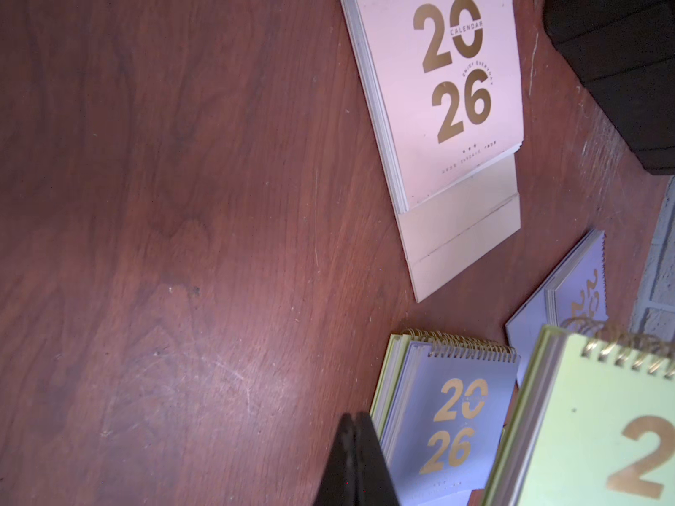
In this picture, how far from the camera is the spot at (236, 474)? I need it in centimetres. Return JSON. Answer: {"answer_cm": 18.9}
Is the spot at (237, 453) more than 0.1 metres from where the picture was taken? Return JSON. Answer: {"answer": true}
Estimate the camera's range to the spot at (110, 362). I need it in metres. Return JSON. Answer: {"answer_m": 0.151}
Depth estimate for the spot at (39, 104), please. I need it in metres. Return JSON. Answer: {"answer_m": 0.128}
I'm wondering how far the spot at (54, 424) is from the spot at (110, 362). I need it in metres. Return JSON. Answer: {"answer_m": 0.034}
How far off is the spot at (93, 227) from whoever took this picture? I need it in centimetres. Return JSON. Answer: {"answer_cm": 14.1}
